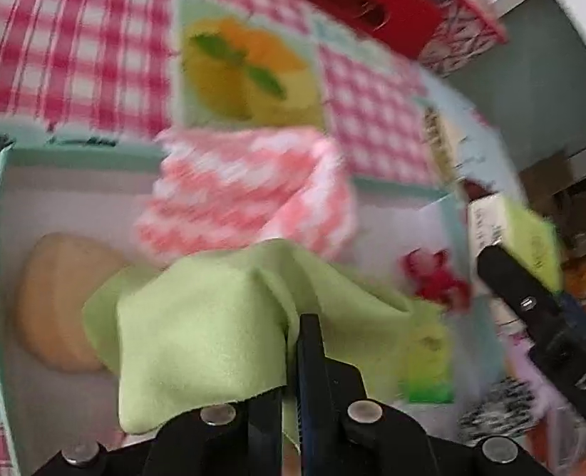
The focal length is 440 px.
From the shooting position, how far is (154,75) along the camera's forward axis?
0.692 feet

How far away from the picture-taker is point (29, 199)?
147 millimetres

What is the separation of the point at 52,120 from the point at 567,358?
0.22m

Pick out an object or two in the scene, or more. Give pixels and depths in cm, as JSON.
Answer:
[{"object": "pink-and-white knitted cloth", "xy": [249, 189], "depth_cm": 18.2}, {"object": "light green cloth", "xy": [206, 332], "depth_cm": 10.3}, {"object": "shallow white tray", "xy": [3, 282], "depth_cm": 12.4}]

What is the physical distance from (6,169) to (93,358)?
0.07 meters

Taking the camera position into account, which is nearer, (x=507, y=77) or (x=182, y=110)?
(x=182, y=110)

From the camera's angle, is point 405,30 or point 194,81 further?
point 405,30

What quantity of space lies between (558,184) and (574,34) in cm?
72.7

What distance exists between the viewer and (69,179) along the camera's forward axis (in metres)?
0.15

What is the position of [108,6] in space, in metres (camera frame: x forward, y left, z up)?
(0.204, 0.103, 0.128)

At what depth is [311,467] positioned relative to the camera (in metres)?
0.07

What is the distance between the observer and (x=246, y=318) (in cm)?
10.4

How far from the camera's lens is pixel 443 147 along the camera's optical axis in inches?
15.86

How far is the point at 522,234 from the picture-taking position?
7.45 inches

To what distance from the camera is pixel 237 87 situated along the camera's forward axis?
0.25 meters

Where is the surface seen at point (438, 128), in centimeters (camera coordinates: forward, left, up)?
(40.9, -14.5, 10.7)

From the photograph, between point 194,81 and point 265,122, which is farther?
point 265,122

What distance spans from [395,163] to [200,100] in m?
0.17
